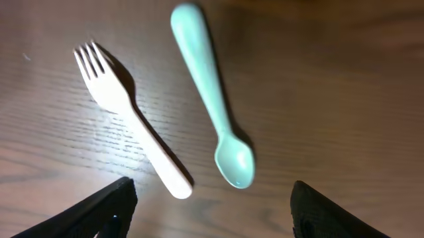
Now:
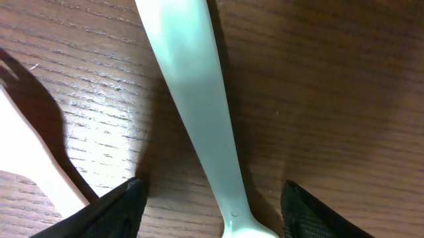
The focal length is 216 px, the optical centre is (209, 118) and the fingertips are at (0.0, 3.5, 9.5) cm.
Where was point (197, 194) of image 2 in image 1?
[203, 124]
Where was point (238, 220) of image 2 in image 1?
[224, 136]
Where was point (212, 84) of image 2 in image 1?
[208, 65]
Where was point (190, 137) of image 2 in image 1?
[198, 91]
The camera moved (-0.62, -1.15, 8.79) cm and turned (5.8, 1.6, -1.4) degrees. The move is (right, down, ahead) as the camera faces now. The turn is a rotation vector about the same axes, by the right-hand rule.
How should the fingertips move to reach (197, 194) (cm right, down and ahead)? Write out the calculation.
Same point in image 1: (203, 124)
Lens distortion: small
Corrected for the turn = (203, 124) rotated by (-5.8, -1.6, 1.4) degrees = (196, 146)
Disparity in y = 146 - 194 = -48 px
Pixels from centre = 146 - 118 = 28 px
Depth = (focal length × move down - pixels from centre × move ahead) / disparity = (216 × (-1.15) - 28 × 8.79) / (-48) = (-248.4 - 246.12) / (-48) = -494.52 / (-48) = 10.3 cm
Right of the camera = (x - centre x) × depth / focal length = (197 - 209) × 10.3 / 216 = -0.6 cm
Down from the camera = (y - centre y) × depth / focal length = (194 - 118) × 10.3 / 216 = 3.6 cm
Offset = (right, down, depth) - fingertips = (-0.6, 3.6, 10.3) - (0.0, 3.5, 9.5) = (-0.6, 0.1, 0.8) cm
Between the fingers? maybe
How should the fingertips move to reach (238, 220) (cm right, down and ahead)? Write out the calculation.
Same point in image 1: (224, 136)
Lens distortion: small
Corrected for the turn = (224, 136) rotated by (-5.8, -1.6, 1.4) degrees = (217, 159)
Disparity in y = 159 - 220 = -61 px
Pixels from centre = 159 - 118 = 41 px
Depth = (focal length × move down - pixels from centre × move ahead) / disparity = (216 × (-1.15) - 41 × 8.79) / (-61) = (-248.4 - 360.39) / (-61) = -608.79 / (-61) = 10.0 cm
Right of the camera = (x - centre x) × depth / focal length = (238 - 209) × 10.0 / 216 = 1.3 cm
Down from the camera = (y - centre y) × depth / focal length = (220 - 118) × 10.0 / 216 = 4.7 cm
Offset = (right, down, depth) - fingertips = (1.3, 4.7, 10.0) - (0.0, 3.5, 9.5) = (1.3, 1.2, 0.5) cm
Between the fingers? maybe
